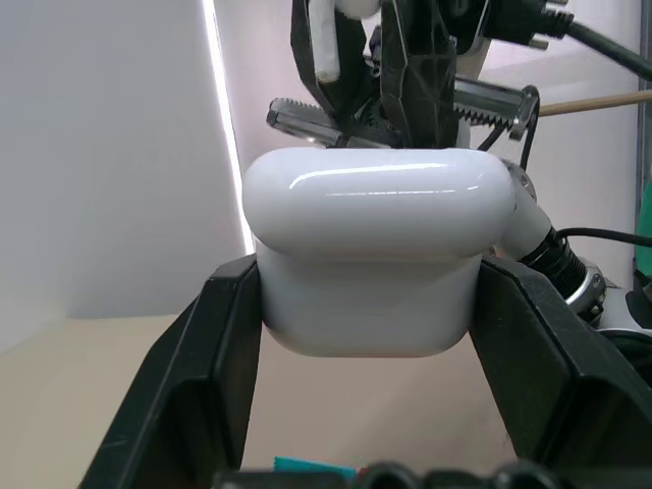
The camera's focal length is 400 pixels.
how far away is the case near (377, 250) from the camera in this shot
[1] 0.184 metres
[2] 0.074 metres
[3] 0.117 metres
[2]
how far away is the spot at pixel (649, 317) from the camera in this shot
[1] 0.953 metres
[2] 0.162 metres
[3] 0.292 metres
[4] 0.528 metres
[3]
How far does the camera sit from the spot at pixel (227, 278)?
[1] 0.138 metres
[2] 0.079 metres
[2]
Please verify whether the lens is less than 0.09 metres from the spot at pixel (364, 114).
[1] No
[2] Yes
[1]
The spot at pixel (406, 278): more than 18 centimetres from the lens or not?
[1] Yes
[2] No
[2]
